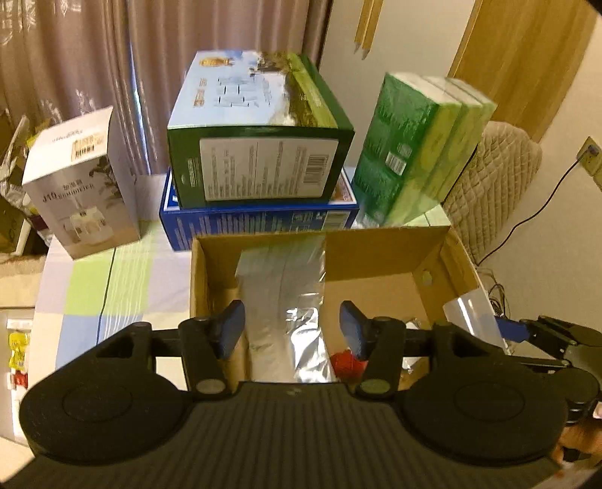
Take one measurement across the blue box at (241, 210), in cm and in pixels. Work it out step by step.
Real span ~ 27.5 cm
Edge pixels: (159, 211), (358, 210)
Span in the image = sqrt((358 - 159)**2 + (211 - 210)**2) = 199 px
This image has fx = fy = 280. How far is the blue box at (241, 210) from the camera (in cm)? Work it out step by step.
Depth = focal length * real span / span in the image = 280 * 27.5 / 199 = 38.7 cm
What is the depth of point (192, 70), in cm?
33.3
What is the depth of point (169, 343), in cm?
8.8
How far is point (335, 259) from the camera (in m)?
0.359
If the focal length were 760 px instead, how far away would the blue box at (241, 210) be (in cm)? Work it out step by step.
Depth = focal length * real span / span in the image = 760 * 27.5 / 199 = 105.0 cm
